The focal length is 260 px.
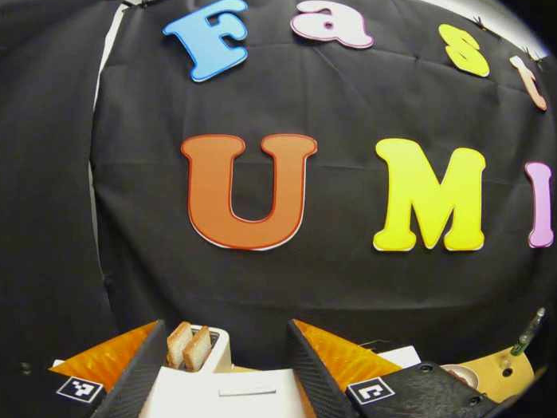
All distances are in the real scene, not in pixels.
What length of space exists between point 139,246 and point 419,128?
75.8 centimetres

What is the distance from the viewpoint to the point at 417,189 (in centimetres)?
52.4

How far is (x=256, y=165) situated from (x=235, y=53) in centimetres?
35.0

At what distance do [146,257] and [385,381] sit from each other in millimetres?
614

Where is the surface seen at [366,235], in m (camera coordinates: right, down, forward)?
(0.198, 0.065, 0.544)

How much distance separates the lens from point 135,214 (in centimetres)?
55.2

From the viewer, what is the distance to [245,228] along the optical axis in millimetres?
562

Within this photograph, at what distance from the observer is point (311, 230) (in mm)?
555

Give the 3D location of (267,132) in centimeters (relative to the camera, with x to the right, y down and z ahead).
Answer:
(-2.1, -19.7, 55.1)

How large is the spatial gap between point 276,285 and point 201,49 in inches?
28.01

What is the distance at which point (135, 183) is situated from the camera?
550 mm

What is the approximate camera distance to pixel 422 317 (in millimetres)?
527

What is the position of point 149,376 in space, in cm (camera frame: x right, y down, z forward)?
(-6.0, 9.4, 8.7)

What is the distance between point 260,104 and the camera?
1.795 ft

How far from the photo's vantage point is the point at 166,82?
54.7cm

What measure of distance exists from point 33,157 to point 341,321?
0.864m

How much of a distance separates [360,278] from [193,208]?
0.429 meters

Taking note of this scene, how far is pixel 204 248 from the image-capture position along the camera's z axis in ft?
1.856
